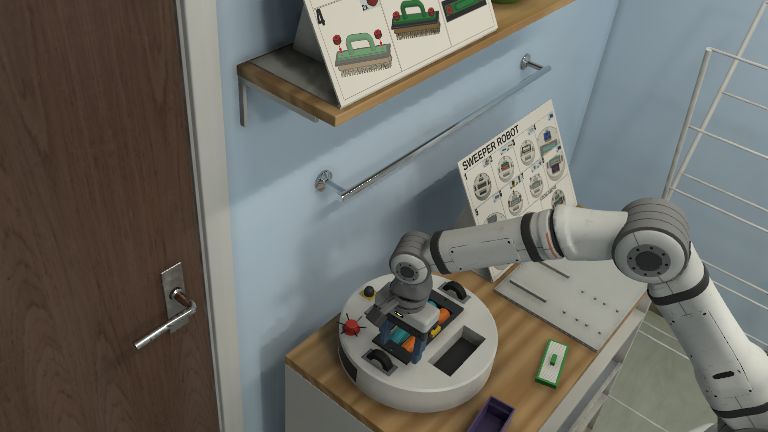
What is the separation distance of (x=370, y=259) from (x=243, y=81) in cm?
75.2

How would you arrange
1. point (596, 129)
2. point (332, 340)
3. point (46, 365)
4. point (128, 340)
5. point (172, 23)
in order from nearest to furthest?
point (172, 23) < point (46, 365) < point (128, 340) < point (332, 340) < point (596, 129)

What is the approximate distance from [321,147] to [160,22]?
1.560ft

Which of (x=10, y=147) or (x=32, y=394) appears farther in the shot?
(x=32, y=394)

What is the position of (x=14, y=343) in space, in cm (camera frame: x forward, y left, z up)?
(100.4, 52.7, -18.2)

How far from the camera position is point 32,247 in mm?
953

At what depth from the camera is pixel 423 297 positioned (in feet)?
3.88

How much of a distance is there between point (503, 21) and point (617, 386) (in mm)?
1597

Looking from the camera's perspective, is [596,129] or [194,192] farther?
[596,129]

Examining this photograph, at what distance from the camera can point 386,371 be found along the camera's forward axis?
51.83 inches

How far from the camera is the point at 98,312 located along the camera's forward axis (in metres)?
1.11

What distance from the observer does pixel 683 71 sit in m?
2.27

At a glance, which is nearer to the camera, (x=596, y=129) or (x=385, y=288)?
(x=385, y=288)

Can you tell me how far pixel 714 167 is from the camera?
7.689ft

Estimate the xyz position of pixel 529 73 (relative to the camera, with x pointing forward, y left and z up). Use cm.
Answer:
(200.0, -41.3, 40.5)

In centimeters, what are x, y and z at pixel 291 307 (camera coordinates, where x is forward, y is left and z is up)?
(156.0, 20.5, -20.3)

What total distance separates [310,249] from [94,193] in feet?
1.92

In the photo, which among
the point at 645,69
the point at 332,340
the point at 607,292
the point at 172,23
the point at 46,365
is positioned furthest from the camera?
the point at 645,69

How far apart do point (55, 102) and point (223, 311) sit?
573 mm

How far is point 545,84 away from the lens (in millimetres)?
2134

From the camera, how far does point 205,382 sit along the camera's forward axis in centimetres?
143.3

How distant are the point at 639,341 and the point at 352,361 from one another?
5.393 feet

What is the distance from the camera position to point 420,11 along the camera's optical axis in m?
1.12
